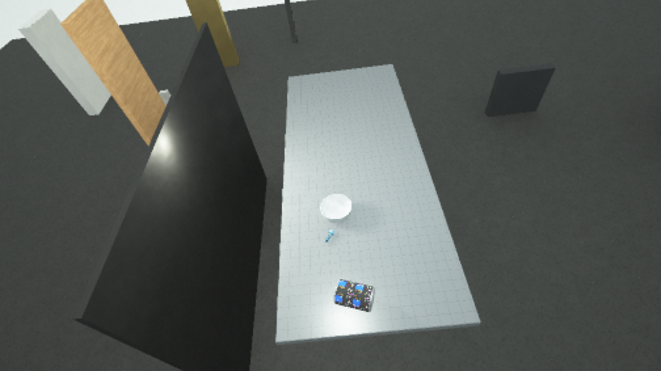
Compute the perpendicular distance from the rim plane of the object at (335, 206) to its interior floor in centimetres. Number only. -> 4.6
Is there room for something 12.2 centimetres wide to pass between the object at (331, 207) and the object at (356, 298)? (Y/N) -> Y
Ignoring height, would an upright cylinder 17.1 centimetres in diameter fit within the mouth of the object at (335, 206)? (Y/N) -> N
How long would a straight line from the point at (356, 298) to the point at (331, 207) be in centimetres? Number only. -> 39.5
